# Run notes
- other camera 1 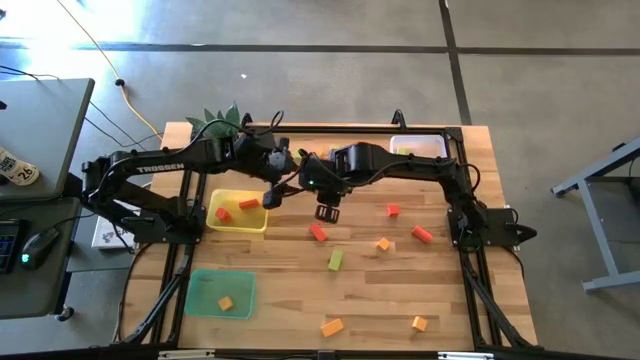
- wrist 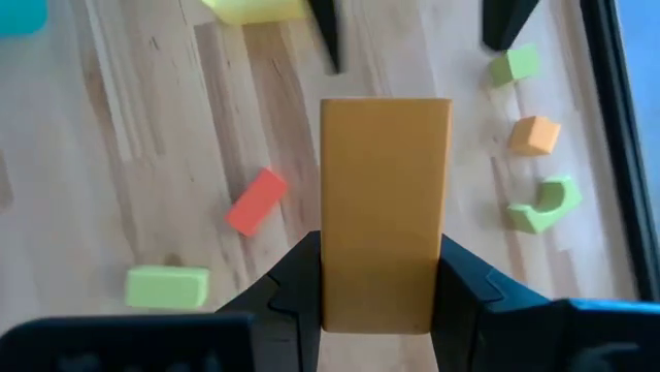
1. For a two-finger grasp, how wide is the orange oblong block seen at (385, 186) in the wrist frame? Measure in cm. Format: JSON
{"answer_cm": 2.9}
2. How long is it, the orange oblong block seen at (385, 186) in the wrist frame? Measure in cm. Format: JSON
{"answer_cm": 5.9}
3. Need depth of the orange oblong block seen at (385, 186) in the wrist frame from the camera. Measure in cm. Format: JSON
{"answer_cm": 7.8}
